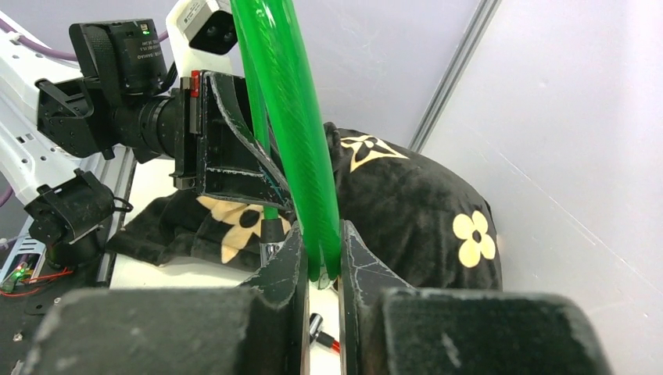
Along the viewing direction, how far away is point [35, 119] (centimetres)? 33.8 cm
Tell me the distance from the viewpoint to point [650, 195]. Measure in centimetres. 50.5 cm
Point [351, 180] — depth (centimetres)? 56.9 cm
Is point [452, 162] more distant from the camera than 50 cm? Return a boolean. true
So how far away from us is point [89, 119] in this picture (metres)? 0.310 m
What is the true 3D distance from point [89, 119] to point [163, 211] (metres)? 0.286 m
